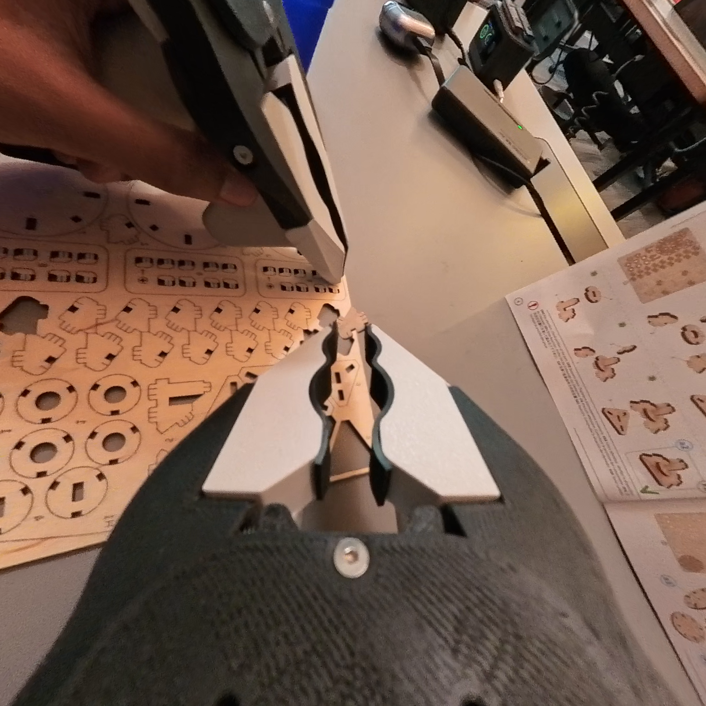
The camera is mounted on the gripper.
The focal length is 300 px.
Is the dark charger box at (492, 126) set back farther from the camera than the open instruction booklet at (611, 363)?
Yes

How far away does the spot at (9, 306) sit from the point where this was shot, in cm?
12.2 cm

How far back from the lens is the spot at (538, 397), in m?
0.238 m

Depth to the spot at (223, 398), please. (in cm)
14.3 cm

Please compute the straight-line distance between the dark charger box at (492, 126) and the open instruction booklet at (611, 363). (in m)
0.255 m

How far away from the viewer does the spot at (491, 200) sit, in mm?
305 mm

